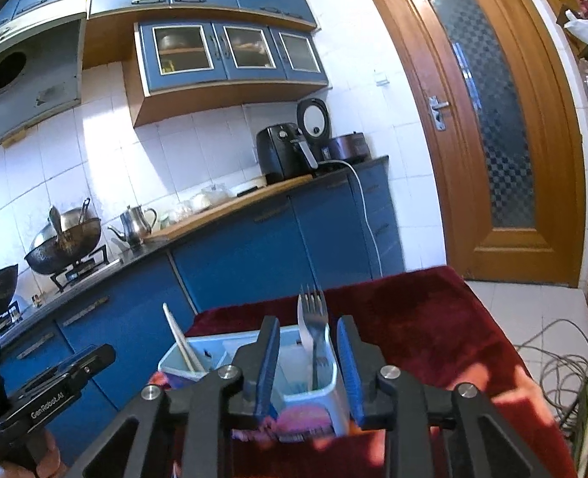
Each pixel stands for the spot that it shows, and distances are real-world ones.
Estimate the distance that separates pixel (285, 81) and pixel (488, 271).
Approx. 147.9 centimetres.
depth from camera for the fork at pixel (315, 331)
Approx. 23.8 centimetres.
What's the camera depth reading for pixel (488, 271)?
Approx. 113.0 centimetres.
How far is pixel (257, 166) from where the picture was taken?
Approx. 142.5 centimetres.
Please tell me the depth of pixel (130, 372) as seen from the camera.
Approx. 53.8 centimetres.
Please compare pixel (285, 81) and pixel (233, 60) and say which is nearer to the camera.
Pixel (233, 60).
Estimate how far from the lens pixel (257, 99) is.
Approx. 133.9 centimetres.
